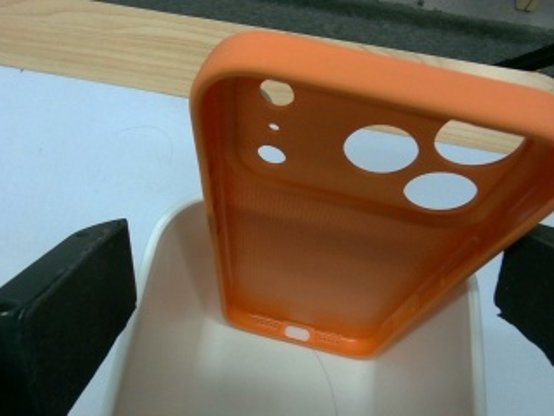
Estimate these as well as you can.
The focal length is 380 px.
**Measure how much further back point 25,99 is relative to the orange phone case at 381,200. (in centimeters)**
16.3 cm.

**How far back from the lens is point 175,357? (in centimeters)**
14.6 cm.

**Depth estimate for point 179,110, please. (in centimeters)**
24.6 cm.

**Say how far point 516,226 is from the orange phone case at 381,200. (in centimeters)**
2.6 cm.

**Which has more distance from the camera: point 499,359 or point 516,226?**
Point 499,359.

